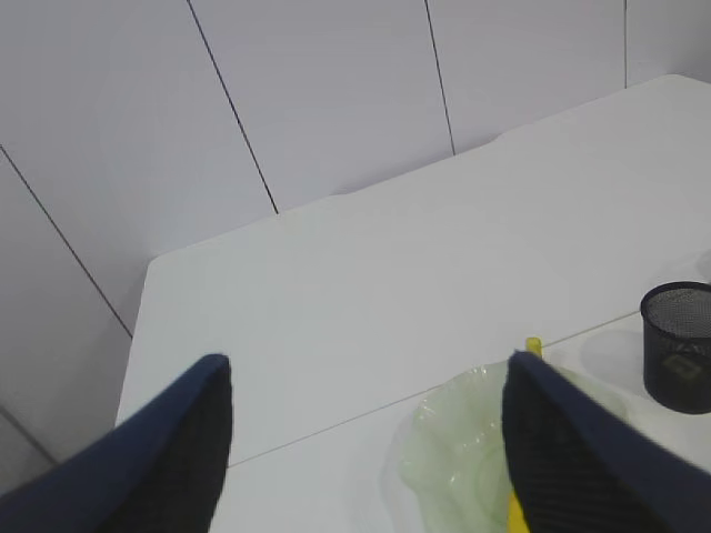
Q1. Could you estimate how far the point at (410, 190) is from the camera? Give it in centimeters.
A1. 109.3 centimeters.

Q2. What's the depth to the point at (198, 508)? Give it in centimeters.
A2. 9.9 centimeters.

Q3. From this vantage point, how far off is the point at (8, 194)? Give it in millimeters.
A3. 1002 millimeters.

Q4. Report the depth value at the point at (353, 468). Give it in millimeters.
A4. 605 millimeters.

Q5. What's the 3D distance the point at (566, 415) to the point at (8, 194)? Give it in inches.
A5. 44.7 inches.

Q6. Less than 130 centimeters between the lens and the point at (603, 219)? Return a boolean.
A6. True

